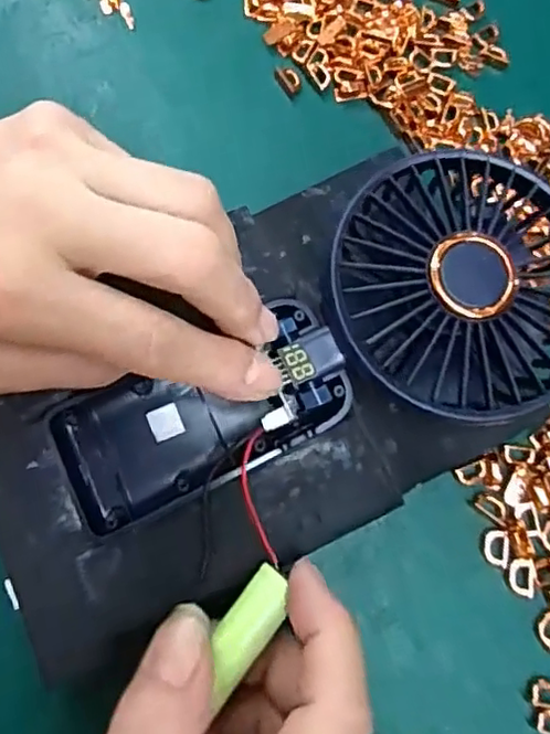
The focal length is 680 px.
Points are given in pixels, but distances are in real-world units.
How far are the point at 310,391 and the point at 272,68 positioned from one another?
0.459 ft

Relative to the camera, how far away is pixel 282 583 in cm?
22.2

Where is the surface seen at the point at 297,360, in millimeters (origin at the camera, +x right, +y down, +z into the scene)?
(6, -5, 218)

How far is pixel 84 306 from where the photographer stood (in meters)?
0.173

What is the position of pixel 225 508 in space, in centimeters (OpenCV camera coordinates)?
(-1.7, 4.1, 22.6)

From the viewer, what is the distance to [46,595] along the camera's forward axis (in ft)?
0.755

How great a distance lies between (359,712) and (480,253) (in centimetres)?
13.1

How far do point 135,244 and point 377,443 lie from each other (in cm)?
12.3

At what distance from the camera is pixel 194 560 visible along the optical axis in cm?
22.7

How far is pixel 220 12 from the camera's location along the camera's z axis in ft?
0.886

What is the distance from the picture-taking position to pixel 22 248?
0.541 ft

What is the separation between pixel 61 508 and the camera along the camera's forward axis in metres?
0.234

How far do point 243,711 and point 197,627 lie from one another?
0.051 meters

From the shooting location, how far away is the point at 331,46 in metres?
0.268

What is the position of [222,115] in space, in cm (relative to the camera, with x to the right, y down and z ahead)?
(-2.3, -10.7, 26.8)

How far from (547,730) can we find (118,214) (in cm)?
22.3

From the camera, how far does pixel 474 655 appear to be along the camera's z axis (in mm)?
272
